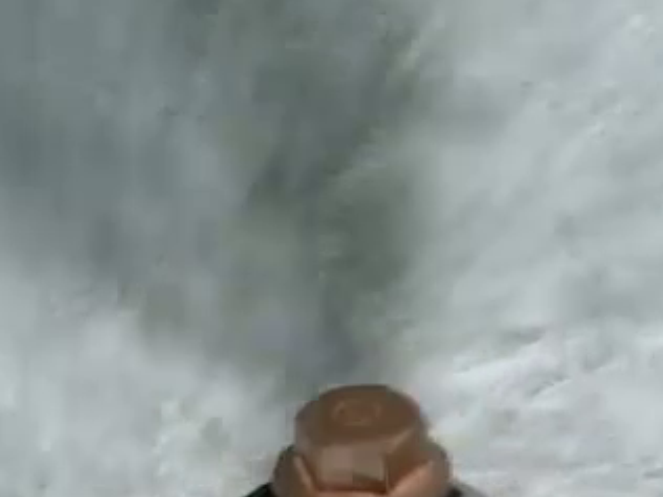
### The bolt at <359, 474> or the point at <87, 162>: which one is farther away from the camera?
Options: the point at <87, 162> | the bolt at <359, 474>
the point at <87, 162>

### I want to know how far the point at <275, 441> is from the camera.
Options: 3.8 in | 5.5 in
5.5 in

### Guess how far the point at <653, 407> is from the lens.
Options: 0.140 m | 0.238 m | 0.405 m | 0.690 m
0.140 m

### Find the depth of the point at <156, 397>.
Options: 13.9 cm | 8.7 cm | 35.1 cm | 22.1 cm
13.9 cm

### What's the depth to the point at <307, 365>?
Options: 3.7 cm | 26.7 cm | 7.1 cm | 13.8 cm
13.8 cm

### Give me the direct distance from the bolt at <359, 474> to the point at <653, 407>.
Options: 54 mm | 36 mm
54 mm

